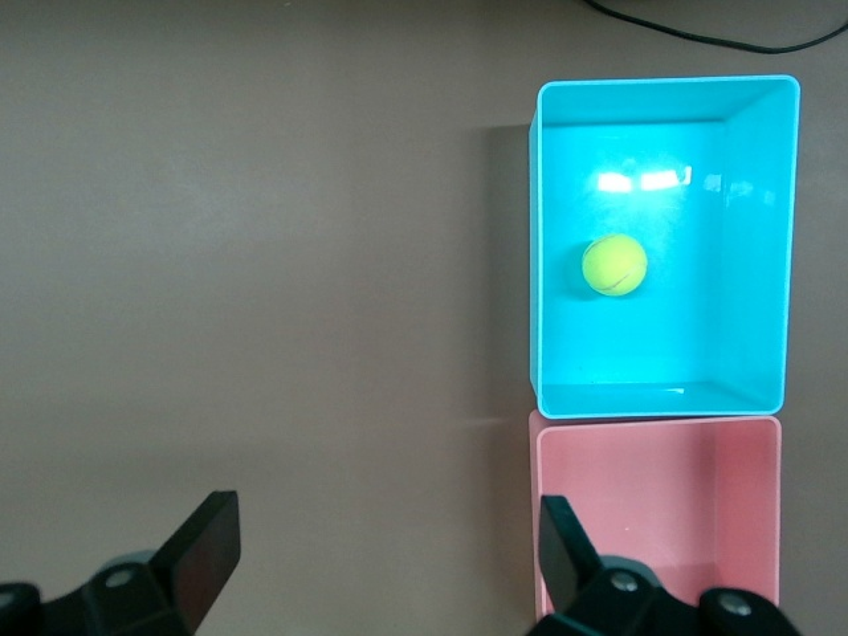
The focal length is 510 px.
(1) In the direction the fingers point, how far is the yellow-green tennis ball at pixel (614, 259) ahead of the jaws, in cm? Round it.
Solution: 36 cm
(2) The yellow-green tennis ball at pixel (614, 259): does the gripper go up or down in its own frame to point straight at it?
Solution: up
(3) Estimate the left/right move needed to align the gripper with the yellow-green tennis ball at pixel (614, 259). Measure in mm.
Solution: right: 203 mm
